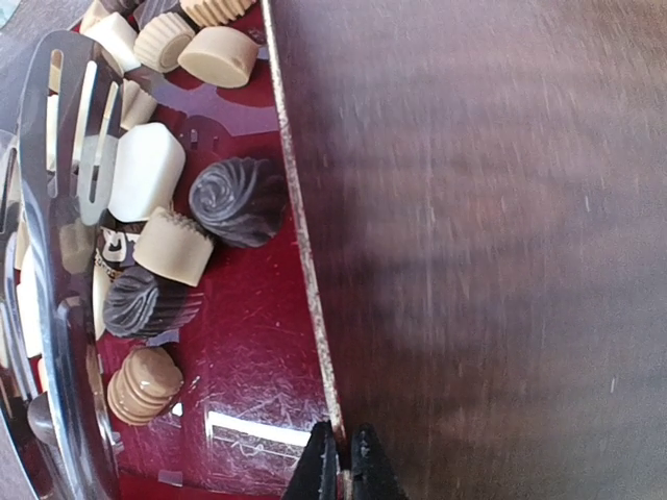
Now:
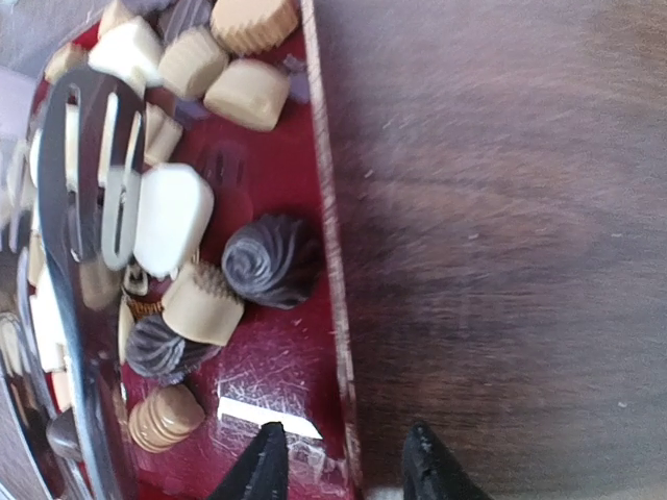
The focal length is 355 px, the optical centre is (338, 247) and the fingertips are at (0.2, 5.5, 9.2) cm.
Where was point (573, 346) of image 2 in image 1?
[551, 323]
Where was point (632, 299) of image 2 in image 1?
[610, 271]
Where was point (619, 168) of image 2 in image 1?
[584, 137]
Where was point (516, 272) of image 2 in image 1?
[480, 248]
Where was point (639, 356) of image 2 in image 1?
[624, 331]
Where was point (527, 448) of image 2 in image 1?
[514, 439]
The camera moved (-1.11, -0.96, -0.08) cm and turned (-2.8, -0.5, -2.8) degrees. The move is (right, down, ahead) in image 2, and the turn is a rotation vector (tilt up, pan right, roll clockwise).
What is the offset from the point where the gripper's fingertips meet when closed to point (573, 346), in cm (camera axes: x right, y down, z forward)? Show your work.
In image 1: (551, 323)
Lens distortion: too large to triangulate
Depth by eye ≈ 8.8 cm
Right of the camera ≈ 7.1 cm
Down from the camera ≈ 3.0 cm
Offset = (right, down, depth) - fingertips = (7.1, 3.0, 8.8) - (0.2, 5.5, 9.2) = (6.9, -2.5, -0.4) cm
Between the fingers? no
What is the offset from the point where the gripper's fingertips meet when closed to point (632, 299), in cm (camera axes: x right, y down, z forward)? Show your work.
In image 1: (610, 271)
Lens distortion: too large to triangulate
Depth by eye ≈ 8.3 cm
Right of the camera ≈ 9.1 cm
Down from the camera ≈ 1.6 cm
Offset = (right, down, depth) - fingertips = (9.1, 1.6, 8.3) - (0.2, 5.5, 9.2) = (8.9, -3.9, -0.9) cm
Between the fingers? no
